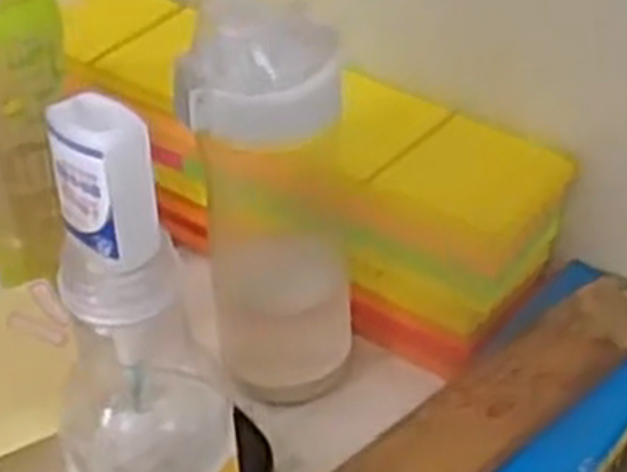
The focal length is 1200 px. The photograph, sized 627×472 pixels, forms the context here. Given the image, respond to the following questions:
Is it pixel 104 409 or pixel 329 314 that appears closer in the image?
pixel 104 409

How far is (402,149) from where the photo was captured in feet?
1.91

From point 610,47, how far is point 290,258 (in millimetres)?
179

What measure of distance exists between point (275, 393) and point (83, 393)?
176mm

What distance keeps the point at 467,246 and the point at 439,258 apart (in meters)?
0.01

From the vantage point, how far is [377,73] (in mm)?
635

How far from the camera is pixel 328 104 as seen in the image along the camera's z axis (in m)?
0.51

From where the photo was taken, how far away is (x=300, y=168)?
57.2 cm

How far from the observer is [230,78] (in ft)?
1.62

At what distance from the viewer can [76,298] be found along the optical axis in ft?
1.31

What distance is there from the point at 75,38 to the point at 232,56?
20.1cm

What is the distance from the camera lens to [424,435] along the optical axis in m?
0.51

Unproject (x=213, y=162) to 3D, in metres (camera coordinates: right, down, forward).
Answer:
(-0.046, -0.034, 0.562)

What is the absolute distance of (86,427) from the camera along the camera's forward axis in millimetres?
421

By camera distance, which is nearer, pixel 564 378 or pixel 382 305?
pixel 564 378

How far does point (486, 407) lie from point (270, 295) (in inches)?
4.79

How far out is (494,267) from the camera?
21.62 inches

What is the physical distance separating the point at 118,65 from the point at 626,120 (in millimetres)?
278

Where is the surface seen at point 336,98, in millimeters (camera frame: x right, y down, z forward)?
(10, -58, 513)

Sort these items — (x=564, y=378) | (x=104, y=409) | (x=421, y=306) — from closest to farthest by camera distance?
1. (x=104, y=409)
2. (x=564, y=378)
3. (x=421, y=306)

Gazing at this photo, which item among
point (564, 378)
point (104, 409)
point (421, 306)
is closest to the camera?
point (104, 409)

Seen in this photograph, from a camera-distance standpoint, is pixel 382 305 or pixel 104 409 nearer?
pixel 104 409

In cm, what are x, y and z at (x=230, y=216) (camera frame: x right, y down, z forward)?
(-3.9, -0.9, 56.8)
